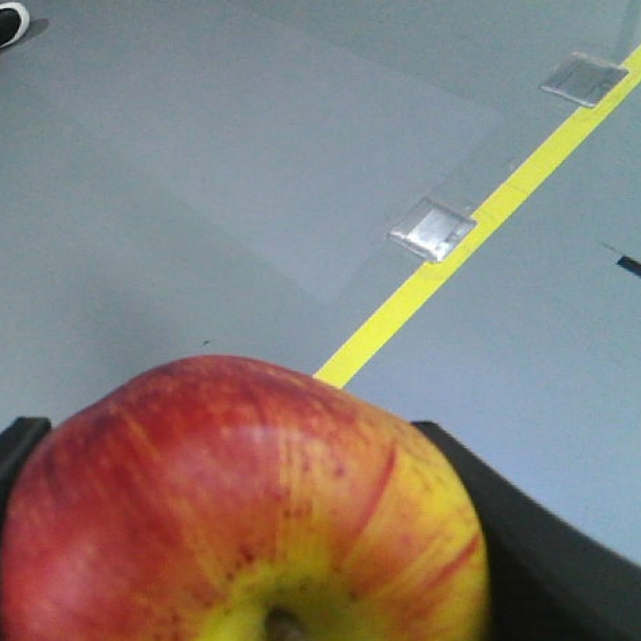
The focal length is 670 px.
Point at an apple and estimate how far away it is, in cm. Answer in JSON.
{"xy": [227, 504], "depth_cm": 8.3}
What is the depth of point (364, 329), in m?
1.216
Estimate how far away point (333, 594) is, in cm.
8.5
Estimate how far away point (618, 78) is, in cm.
134.2
